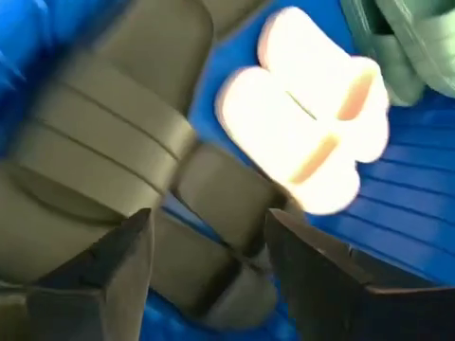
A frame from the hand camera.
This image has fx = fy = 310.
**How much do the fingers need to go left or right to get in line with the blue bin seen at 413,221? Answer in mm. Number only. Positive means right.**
+251

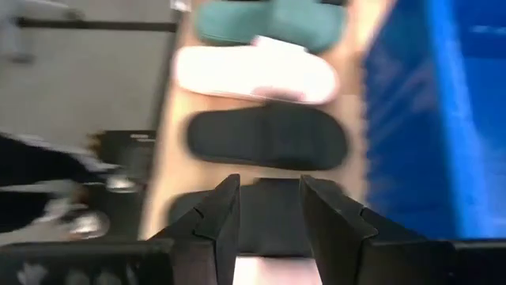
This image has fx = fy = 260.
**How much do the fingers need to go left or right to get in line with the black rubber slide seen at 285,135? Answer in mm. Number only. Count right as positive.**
+37

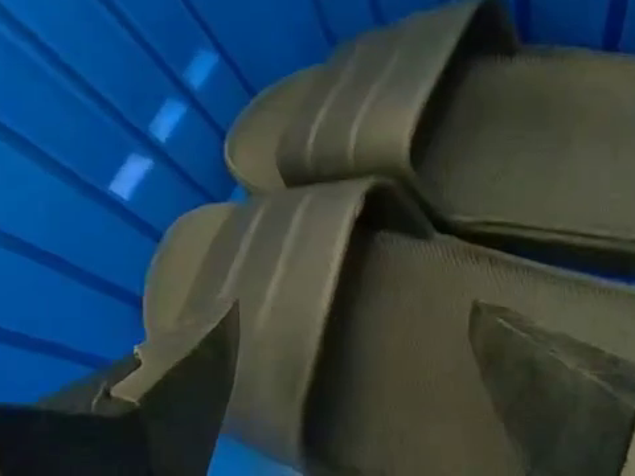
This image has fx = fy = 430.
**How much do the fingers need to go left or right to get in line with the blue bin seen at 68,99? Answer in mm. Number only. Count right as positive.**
-108

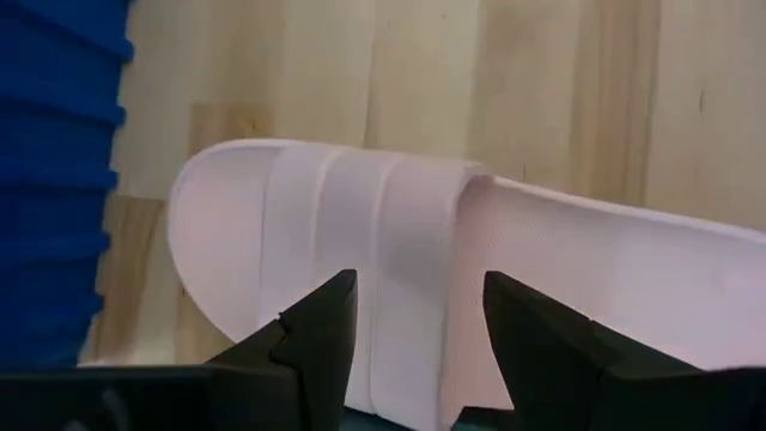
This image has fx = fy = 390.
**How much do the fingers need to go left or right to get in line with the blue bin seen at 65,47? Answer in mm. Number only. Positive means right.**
-145

